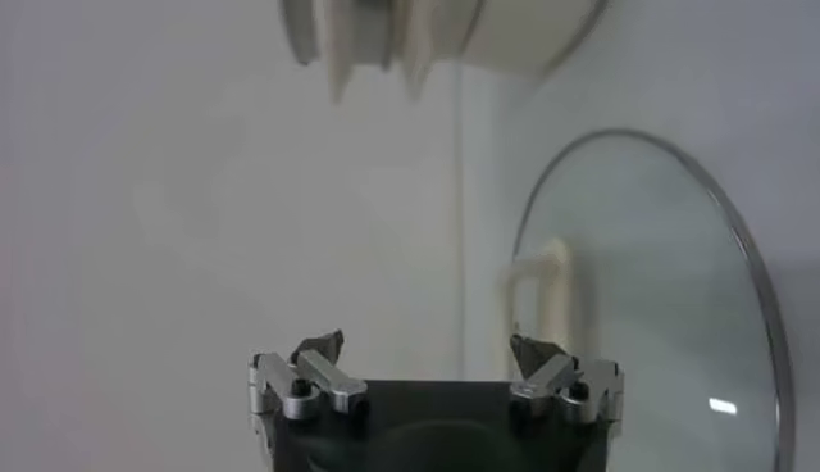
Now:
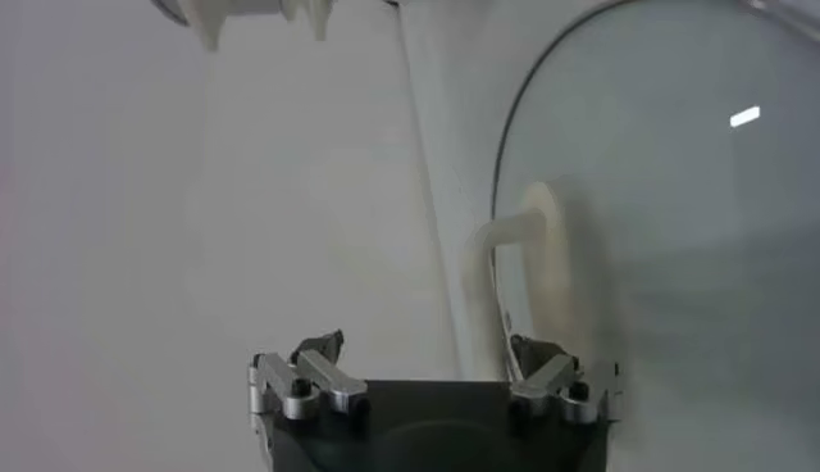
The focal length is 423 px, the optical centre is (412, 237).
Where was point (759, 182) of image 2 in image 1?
[685, 267]
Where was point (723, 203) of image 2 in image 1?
[666, 274]
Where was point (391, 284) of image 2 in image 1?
[415, 279]
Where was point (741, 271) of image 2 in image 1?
[669, 318]
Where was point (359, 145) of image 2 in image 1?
[402, 156]
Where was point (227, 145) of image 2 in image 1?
[290, 142]
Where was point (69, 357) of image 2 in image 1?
[144, 304]
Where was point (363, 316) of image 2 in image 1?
[388, 303]
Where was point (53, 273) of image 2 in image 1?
[136, 233]
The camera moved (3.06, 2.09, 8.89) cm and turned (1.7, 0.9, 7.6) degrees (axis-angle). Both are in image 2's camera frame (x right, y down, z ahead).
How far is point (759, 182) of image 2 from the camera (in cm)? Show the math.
Same point in image 1: (685, 267)
Lens distortion: small
Corrected for the turn = (685, 267) rotated by (-1.7, -0.9, -7.6) degrees = (678, 244)
Parallax in x = 678 - 759 = -81 px
Pixels from centre = 678 - 412 = 266 px
Depth = (focal length * move right - pixels from centre * move ahead) / parallax = (423 * 3.06 - 266 * 8.89) / (-81) = (1294.38 - 2364.74) / (-81) = -1070.36 / (-81) = 13.2 cm
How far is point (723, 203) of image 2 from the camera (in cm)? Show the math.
Same point in image 1: (666, 274)
Lens distortion: small
Corrected for the turn = (666, 274) rotated by (-1.7, -0.9, -7.6) degrees = (661, 253)
Parallax in x = 661 - 723 = -62 px
Pixels from centre = 661 - 412 = 249 px
Depth = (focal length * move right - pixels from centre * move ahead) / parallax = (423 * 3.06 - 249 * 8.89) / (-62) = (1294.38 - 2213.61) / (-62) = -919.23 / (-62) = 14.8 cm
